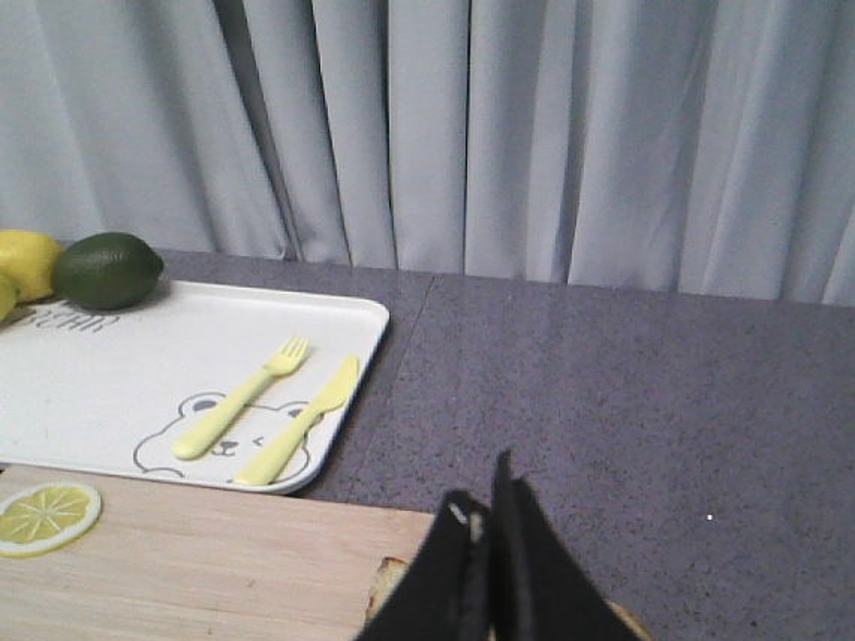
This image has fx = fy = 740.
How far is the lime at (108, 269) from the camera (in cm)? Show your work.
True size ≈ 6.6 cm
Edge pixels: (108, 232), (108, 309)
Size in the image = 309 − 232 = 77 px
Distance = focal length × true size ÷ size in the image = 740 × 6.6 ÷ 77 = 63.4 cm
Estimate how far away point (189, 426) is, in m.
0.52
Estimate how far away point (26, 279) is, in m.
0.64
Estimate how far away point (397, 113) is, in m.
0.69
